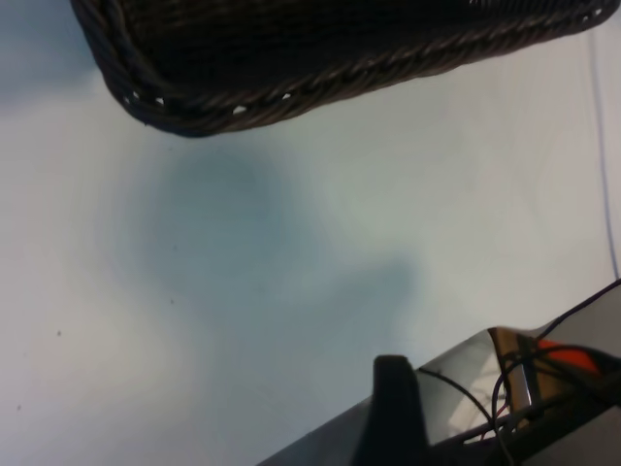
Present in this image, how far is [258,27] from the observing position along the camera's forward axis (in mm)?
294

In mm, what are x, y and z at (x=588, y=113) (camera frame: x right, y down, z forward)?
(238, -93, 446)

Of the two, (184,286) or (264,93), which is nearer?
(264,93)

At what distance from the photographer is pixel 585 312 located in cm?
45.8

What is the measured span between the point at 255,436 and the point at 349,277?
0.117 meters

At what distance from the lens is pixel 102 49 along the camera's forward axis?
19.5cm

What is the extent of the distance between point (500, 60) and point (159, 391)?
338 mm

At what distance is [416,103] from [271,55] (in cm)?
11.8

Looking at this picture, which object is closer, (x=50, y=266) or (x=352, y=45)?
(x=50, y=266)

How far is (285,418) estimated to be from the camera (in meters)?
0.327

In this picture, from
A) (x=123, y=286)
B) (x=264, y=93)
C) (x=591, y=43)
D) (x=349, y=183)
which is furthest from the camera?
(x=591, y=43)

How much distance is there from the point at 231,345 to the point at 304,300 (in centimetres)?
5.4

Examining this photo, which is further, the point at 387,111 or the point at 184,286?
the point at 387,111

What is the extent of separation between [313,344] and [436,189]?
0.144 metres

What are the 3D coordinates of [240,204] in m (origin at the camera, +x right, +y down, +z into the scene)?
(-0.047, -0.009, 0.305)

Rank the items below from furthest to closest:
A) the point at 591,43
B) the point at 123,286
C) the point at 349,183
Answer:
the point at 591,43
the point at 349,183
the point at 123,286

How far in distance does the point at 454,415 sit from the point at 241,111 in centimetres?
30.0

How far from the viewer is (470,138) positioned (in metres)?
0.385

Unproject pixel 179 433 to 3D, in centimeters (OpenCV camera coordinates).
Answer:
(-8.1, 12.5, 29.6)

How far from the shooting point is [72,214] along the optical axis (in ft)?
0.864

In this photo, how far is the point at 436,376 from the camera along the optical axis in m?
0.383

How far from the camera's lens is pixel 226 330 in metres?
0.305

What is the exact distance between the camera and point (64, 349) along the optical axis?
26.5 cm
